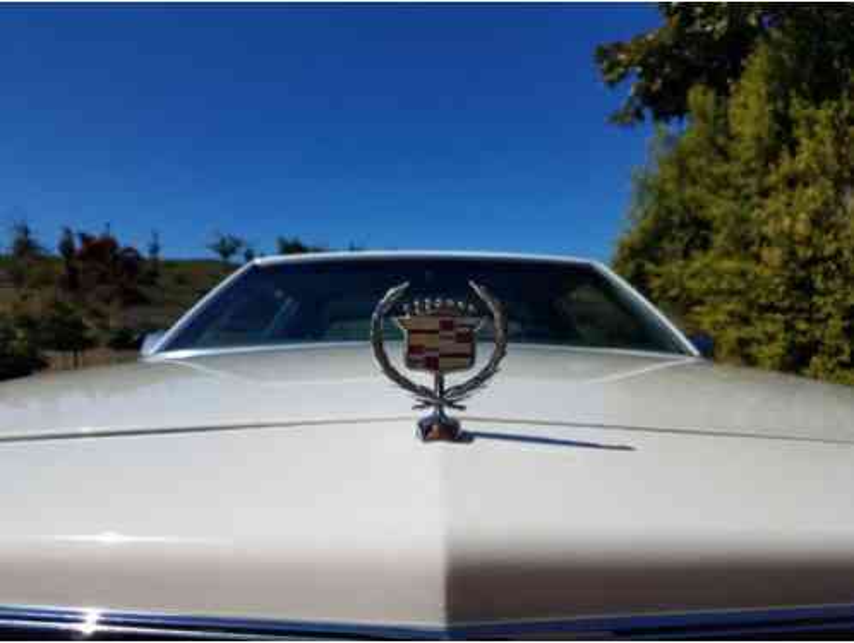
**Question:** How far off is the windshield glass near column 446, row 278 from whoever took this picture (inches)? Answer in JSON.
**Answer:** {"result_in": 93.4}

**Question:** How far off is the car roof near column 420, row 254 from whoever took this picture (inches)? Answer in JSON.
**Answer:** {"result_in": 97.0}

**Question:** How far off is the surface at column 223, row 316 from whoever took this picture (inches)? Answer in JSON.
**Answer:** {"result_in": 90.7}

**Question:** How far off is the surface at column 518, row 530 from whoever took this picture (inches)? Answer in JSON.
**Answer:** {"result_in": 43.5}

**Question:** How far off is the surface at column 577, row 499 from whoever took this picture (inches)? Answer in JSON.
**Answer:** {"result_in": 45.0}

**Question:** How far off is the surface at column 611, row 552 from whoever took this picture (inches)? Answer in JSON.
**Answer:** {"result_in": 43.4}

